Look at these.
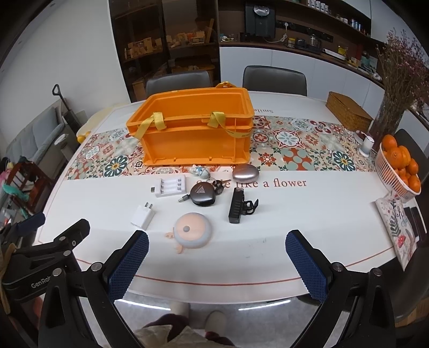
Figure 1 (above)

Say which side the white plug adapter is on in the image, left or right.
left
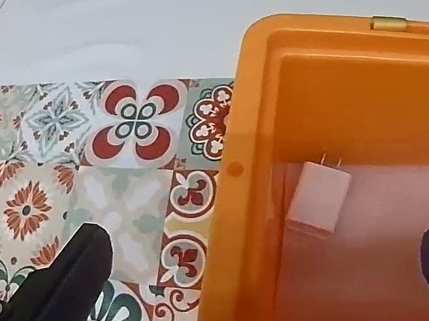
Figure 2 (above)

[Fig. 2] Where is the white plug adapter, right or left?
right
